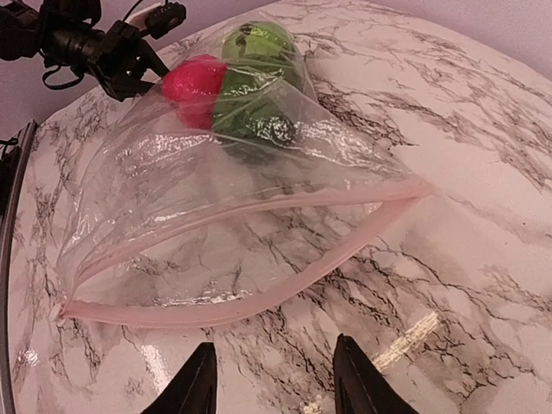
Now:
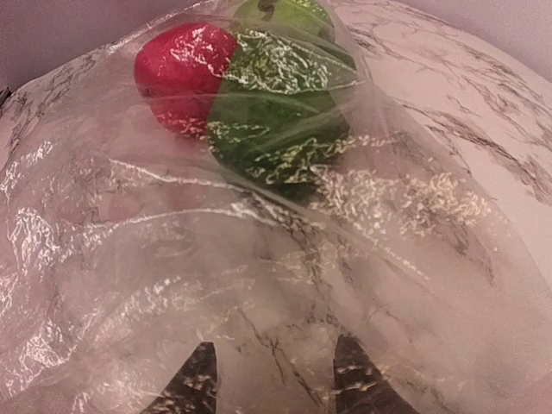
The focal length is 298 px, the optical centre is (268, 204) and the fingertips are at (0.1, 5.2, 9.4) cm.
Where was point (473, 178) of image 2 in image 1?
[400, 133]
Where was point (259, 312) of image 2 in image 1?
[259, 227]
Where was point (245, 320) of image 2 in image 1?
[251, 232]
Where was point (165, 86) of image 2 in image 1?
[183, 99]
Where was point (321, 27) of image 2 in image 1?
[276, 50]
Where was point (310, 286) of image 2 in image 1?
[288, 210]
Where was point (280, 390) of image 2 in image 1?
[275, 267]
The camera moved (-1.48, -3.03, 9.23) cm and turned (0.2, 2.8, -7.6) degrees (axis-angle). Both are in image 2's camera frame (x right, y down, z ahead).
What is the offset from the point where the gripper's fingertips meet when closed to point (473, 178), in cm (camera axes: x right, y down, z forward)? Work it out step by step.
Same point in image 1: (400, 133)
Lens distortion: too large to triangulate
Depth by eye ≈ 15.5 cm
Right of the camera ≈ 12.7 cm
Down from the camera ≈ -1.7 cm
From the fingertips = (right, down, depth) - fingertips = (12.7, -1.7, 15.5) - (0.1, 5.2, 9.4) = (12.6, -6.9, 6.1) cm
Between the fingers? no
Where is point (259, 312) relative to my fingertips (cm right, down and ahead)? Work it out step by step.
Same point in image 1: (259, 227)
Lens distortion: small
With the camera's turn undone = (259, 227) rotated by (-0.2, -2.8, 7.6) degrees = (241, 226)
Parallax in y = 226 - 312 = -86 px
Pixels from centre = 226 - 204 = 22 px
Depth = (focal length × move down - pixels from centre × move ahead) / parallax = (298 × (-3.03) - 22 × 9.23) / (-86) = (-902.94 - 203.06) / (-86) = -1106 / (-86) = 12.9 cm
Right of the camera ≈ -0.4 cm
Down from the camera ≈ 4.9 cm
From the fingertips = (right, down, depth) - fingertips = (-0.4, 4.9, 12.9) - (0.1, 5.2, 9.4) = (-0.5, -0.3, 3.5) cm
Between the fingers? no
